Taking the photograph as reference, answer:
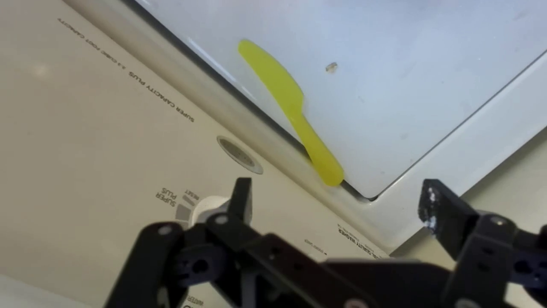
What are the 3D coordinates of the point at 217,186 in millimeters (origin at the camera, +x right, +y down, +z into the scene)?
(-41, 22, 220)

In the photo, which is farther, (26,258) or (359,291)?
(26,258)

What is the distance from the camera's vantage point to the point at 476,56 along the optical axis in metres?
0.295

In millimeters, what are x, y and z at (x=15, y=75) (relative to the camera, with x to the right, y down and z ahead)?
(-131, -40, 157)

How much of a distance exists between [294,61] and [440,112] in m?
0.164

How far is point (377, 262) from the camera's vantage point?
9.6cm

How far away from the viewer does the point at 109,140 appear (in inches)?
7.05

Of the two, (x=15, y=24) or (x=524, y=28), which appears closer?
(x=15, y=24)

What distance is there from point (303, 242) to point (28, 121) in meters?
0.200

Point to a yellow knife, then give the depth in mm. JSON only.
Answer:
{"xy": [282, 90], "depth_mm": 273}

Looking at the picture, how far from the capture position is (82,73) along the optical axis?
0.182 meters

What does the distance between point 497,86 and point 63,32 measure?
1.214 feet

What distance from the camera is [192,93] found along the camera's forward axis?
10.07 inches

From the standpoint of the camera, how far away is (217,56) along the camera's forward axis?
252mm

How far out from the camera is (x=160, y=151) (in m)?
0.199

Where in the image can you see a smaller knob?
[209,207]

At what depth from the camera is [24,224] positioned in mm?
140

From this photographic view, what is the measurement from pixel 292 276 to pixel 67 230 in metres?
0.126
